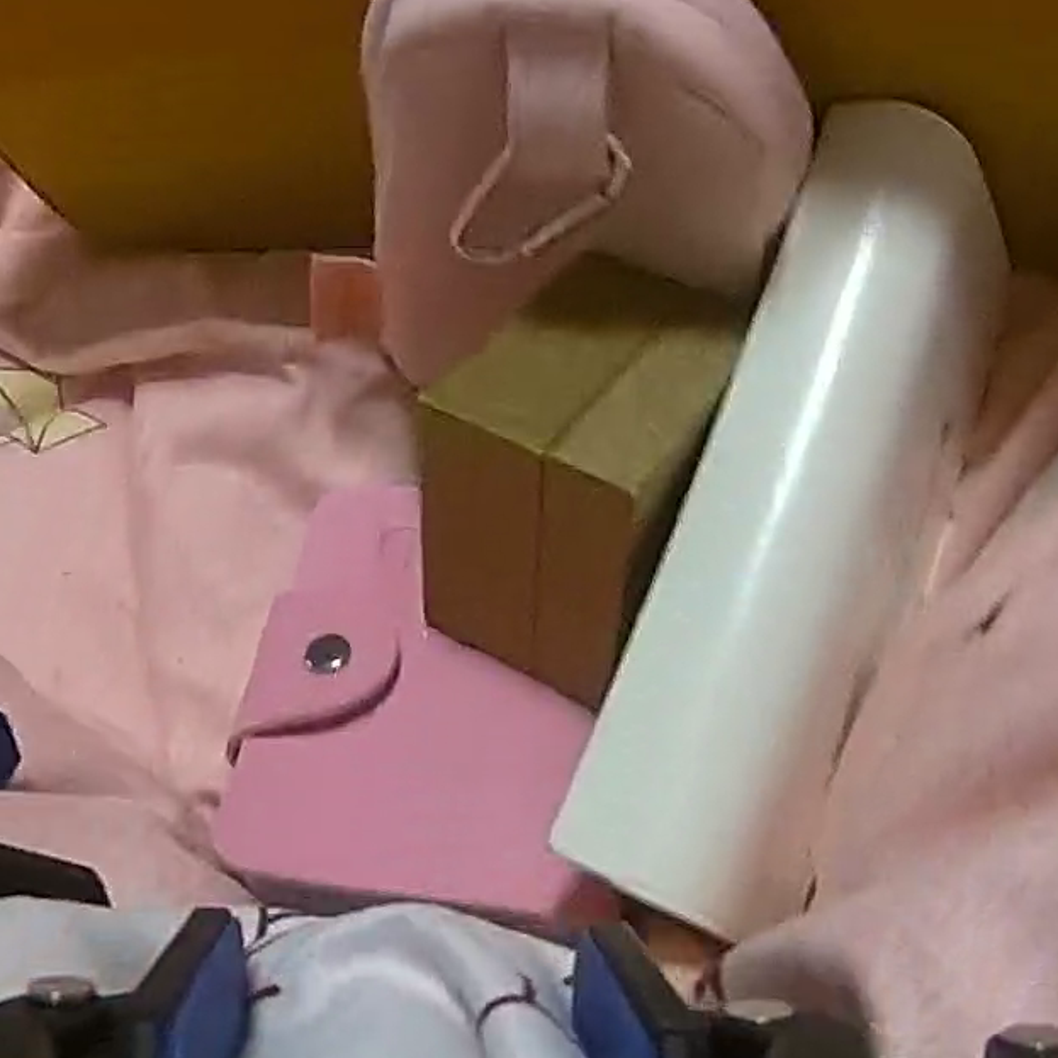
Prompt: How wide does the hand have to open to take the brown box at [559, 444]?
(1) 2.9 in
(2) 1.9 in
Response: (2) 1.9 in

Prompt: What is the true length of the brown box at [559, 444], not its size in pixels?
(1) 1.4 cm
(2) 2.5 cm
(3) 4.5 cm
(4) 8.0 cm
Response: (4) 8.0 cm

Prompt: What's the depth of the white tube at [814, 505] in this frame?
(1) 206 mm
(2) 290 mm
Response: (1) 206 mm

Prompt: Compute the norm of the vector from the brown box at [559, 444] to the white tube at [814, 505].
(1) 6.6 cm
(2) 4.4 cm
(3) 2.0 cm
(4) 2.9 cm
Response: (2) 4.4 cm

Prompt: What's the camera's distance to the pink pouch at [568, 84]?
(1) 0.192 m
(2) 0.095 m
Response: (1) 0.192 m

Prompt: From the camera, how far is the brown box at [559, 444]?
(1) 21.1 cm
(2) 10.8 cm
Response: (1) 21.1 cm

